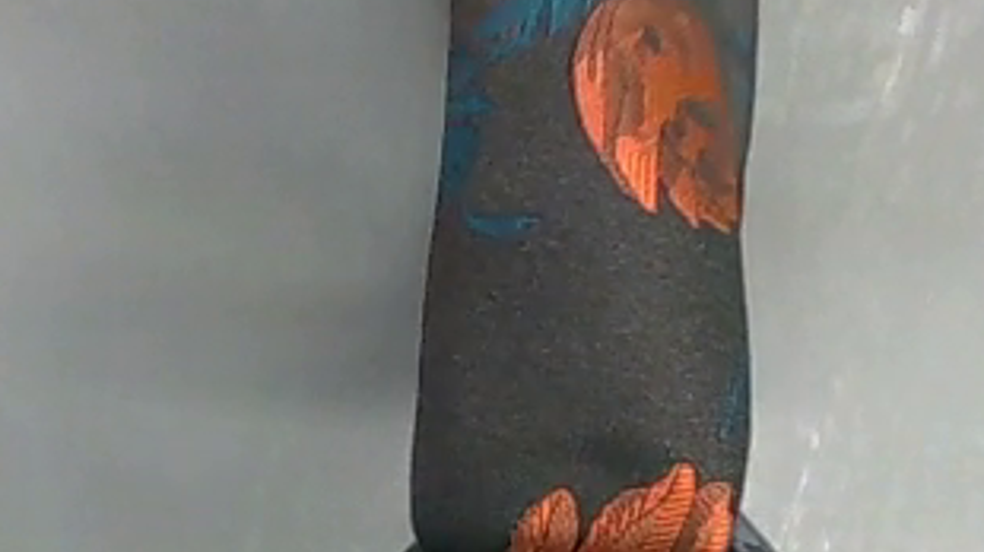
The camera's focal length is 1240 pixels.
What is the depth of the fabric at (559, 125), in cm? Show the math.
True size ≈ 3.0 cm
Opposite edges: (444, 121), (746, 132)
Size in the image = sqrt((746 - 444)^2 + (132 - 121)^2) = 302 px
Distance from the camera = focal length * true size / size in the image = 1240 * 3.0 / 302 = 12.3 cm
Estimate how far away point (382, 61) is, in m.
0.169
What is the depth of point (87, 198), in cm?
17.4
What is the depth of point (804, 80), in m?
0.171
